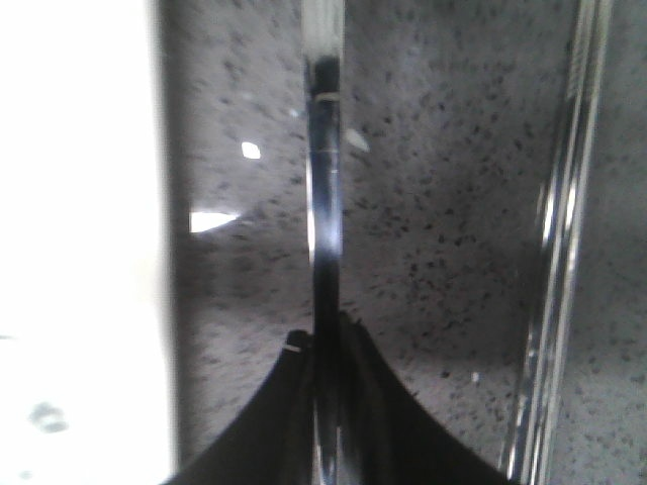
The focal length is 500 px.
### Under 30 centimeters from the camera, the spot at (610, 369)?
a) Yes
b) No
a

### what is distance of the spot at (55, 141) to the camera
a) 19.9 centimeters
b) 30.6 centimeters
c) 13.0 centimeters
c

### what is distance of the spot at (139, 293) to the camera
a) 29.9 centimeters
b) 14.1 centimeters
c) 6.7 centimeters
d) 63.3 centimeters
b

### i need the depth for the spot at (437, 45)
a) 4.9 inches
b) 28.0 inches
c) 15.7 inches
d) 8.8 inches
a

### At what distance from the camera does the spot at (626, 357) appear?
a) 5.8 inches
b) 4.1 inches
a

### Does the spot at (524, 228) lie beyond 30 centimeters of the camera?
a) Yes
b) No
b

